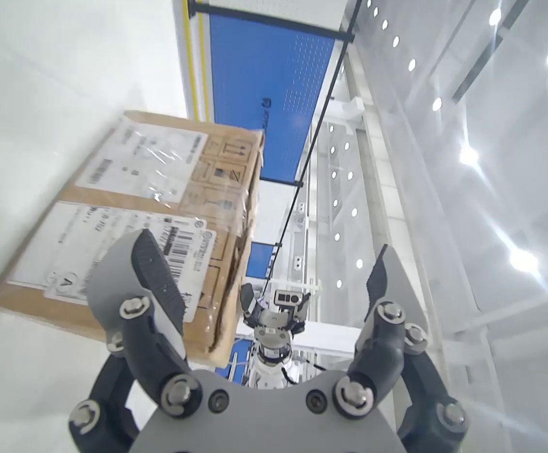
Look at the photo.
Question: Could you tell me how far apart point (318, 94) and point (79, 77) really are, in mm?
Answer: Around 2076 mm.

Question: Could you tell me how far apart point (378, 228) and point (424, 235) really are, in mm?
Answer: Around 1039 mm.

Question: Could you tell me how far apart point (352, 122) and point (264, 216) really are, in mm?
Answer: Around 5740 mm.

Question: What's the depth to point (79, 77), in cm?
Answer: Around 19.4 cm.

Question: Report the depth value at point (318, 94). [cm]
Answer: Around 195.4 cm.

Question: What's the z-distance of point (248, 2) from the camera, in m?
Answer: Around 1.557 m.

